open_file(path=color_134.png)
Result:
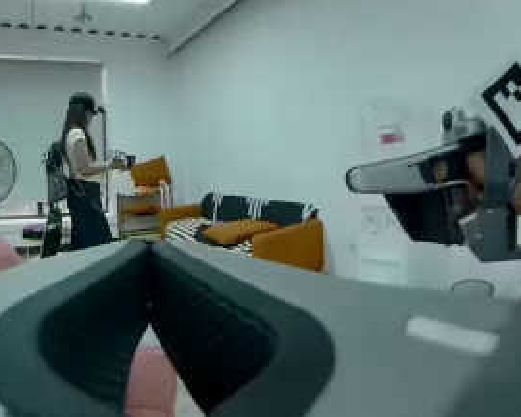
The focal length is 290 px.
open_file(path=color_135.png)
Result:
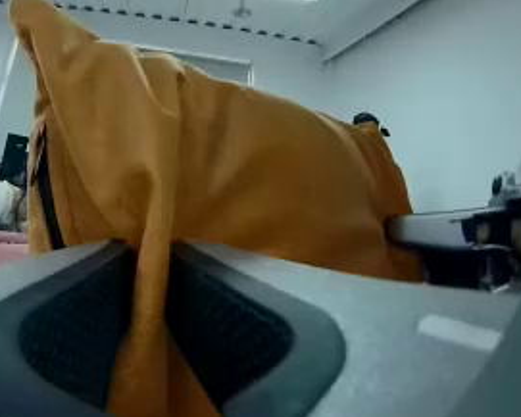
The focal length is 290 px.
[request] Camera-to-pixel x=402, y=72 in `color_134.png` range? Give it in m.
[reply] Around 1.85 m
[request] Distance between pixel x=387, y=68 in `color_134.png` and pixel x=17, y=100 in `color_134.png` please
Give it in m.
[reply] Around 4.09 m
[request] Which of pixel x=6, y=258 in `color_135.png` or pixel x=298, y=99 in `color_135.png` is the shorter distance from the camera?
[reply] Pixel x=6, y=258 in `color_135.png`
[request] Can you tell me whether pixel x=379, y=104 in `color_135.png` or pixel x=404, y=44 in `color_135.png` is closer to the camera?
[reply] Pixel x=404, y=44 in `color_135.png`
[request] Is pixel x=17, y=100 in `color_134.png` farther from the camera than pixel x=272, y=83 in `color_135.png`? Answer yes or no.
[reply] No
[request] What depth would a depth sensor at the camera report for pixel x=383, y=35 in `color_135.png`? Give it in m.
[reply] Around 3.06 m
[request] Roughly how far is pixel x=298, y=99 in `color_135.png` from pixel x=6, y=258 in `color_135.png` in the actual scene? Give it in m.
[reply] Around 4.10 m
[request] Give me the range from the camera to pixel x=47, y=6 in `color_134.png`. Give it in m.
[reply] Around 2.06 m
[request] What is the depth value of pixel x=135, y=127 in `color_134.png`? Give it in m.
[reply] Around 3.79 m
